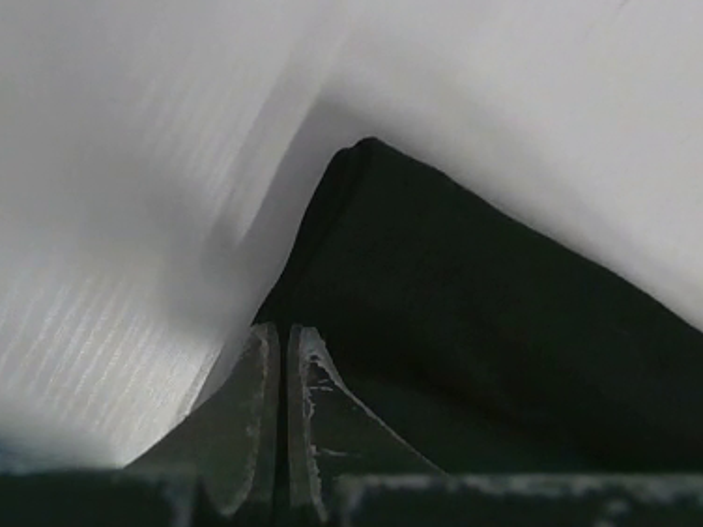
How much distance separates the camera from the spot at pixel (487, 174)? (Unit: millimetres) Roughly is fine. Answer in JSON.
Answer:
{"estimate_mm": 184}
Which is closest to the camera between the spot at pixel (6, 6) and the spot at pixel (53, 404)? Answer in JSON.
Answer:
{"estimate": "spot at pixel (6, 6)"}
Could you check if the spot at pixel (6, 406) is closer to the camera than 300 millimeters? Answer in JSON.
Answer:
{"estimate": true}
